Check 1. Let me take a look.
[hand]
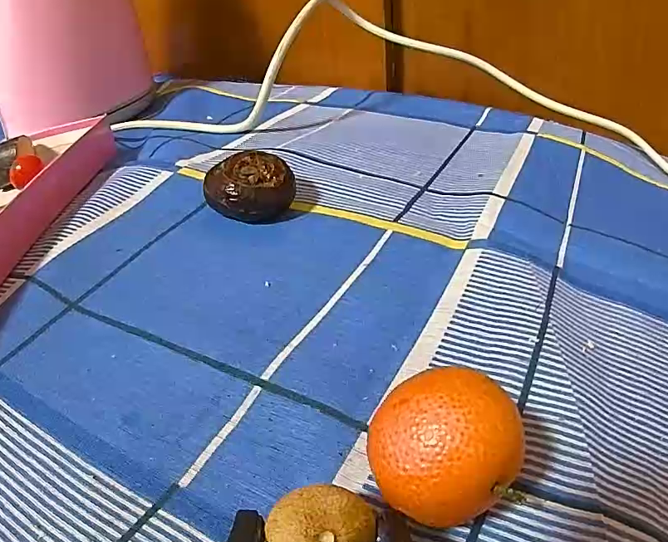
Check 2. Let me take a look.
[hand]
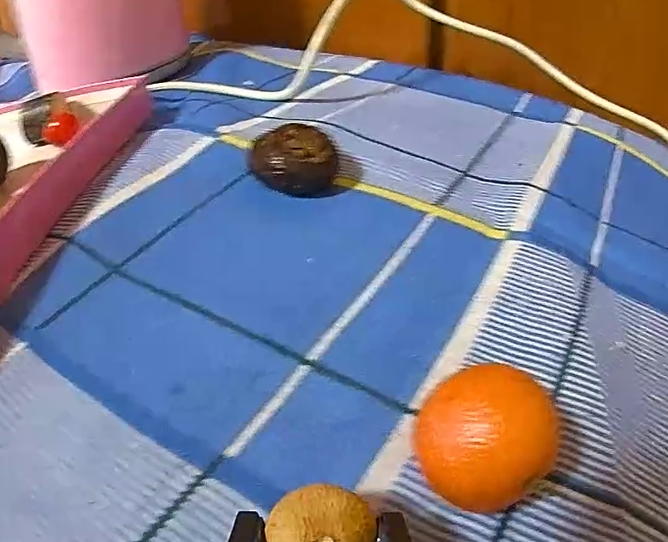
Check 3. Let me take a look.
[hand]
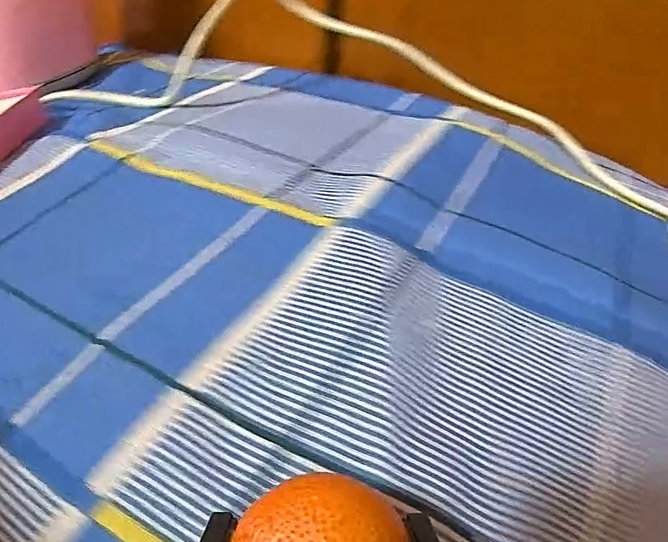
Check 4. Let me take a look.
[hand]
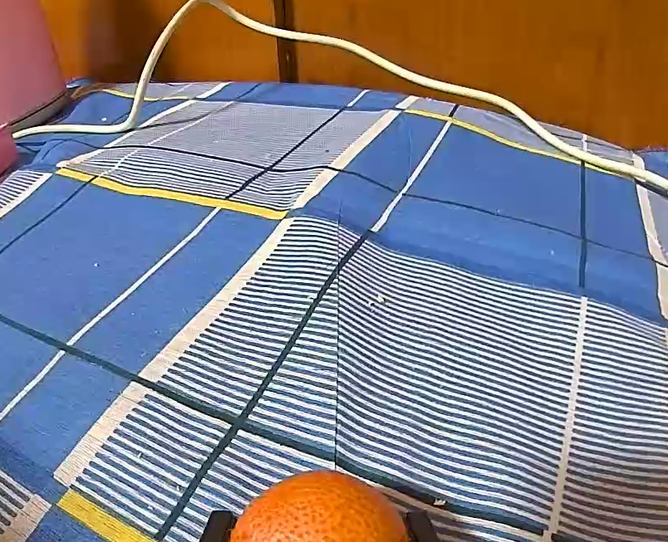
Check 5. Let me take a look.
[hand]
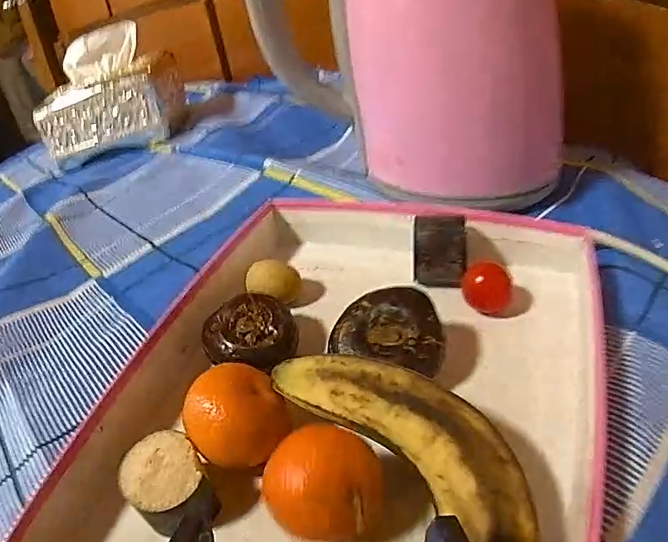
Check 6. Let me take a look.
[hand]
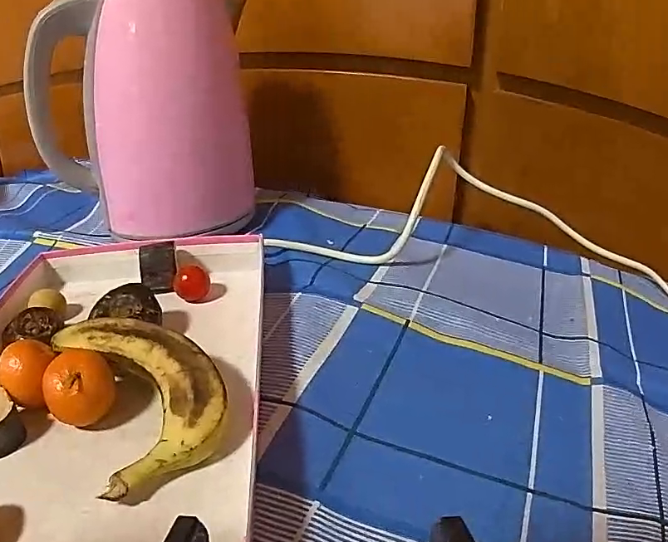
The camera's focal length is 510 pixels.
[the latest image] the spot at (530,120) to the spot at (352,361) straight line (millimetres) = 331
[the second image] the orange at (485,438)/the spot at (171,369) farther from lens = spot at (171,369)
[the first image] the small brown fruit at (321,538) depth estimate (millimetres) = 95
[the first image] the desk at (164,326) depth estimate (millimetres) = 180
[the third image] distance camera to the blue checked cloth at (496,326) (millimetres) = 187
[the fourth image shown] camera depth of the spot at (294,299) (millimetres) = 187
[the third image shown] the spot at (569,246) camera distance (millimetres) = 240
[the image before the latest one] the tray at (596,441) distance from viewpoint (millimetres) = 146
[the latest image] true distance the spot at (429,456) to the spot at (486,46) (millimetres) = 403
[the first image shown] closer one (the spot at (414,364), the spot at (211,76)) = spot at (414,364)
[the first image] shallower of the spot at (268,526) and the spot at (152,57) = spot at (268,526)
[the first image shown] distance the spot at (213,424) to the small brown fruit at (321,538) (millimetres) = 59
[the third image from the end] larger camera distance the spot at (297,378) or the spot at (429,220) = spot at (429,220)
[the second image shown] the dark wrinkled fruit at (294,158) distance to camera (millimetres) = 236
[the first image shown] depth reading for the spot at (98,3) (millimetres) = 343
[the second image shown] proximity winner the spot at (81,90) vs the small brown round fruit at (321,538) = small brown round fruit at (321,538)
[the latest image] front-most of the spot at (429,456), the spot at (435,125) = spot at (429,456)
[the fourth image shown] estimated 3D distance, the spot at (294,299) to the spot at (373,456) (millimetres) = 73
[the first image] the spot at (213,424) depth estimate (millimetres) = 143
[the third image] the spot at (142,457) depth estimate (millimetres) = 130
